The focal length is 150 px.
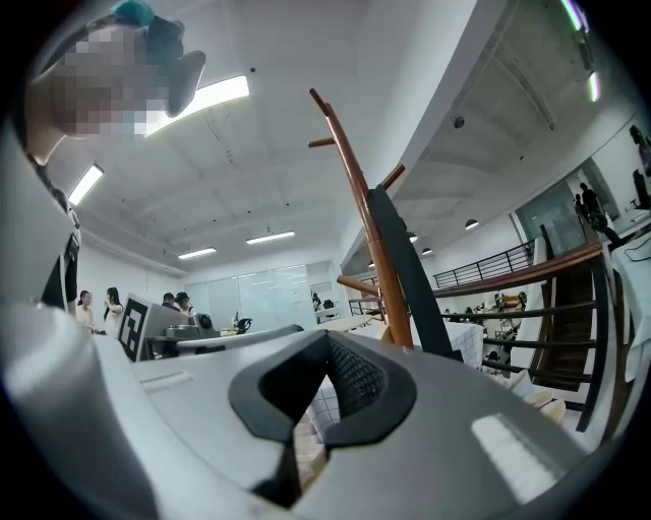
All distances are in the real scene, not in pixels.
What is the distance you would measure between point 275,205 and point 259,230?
1177 mm

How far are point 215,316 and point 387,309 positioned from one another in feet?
18.180

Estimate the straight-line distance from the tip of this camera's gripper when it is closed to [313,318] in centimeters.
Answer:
453.0

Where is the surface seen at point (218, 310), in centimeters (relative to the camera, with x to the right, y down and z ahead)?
(-342.9, 167.0, 410.2)

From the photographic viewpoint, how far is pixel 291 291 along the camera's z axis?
14.630 ft

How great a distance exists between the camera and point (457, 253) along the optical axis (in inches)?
191.07

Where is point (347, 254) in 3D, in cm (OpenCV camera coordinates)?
(50.7, -7.2, 388.9)

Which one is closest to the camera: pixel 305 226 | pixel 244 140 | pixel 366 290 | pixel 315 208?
pixel 366 290

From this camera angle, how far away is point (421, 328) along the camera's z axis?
169mm

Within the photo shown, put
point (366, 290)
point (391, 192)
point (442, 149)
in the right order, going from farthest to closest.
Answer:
point (442, 149)
point (391, 192)
point (366, 290)

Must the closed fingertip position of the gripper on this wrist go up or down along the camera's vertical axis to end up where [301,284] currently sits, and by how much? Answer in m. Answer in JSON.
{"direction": "down", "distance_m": 0.780}

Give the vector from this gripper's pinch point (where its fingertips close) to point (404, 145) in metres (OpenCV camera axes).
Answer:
(0.661, -1.004, 0.954)

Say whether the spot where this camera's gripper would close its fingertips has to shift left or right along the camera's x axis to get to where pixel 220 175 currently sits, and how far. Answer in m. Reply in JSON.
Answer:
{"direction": "left", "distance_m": 2.083}

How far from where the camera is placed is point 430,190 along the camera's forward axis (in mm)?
3847

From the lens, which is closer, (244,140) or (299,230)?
(244,140)

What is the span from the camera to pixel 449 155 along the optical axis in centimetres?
267.3

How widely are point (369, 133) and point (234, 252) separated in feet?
16.534

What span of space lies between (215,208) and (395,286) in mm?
4380

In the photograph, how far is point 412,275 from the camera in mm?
194

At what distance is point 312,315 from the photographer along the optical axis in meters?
4.300

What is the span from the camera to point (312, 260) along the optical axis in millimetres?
4778

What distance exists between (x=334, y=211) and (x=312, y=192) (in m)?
1.076

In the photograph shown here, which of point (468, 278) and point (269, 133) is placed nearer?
point (269, 133)

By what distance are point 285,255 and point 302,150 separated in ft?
10.299

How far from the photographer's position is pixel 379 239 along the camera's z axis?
241 mm

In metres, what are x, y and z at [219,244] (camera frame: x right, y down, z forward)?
(-3.716, -0.447, 4.646)

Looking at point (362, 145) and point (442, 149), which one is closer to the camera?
point (362, 145)
